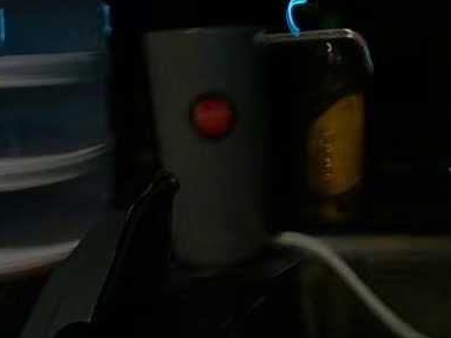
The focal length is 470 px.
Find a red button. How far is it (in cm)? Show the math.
Pixel: (212, 113)
Opposite edges: (213, 97), (213, 136)
Size in pixels = 136 - 97 = 39 px
True size: about 3.8 cm
Distance = focal length * true size / size in pixels = 470 * 3.8 / 39 = 45.8 cm
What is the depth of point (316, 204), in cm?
62.5
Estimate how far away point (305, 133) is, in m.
0.624
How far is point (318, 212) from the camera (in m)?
0.622
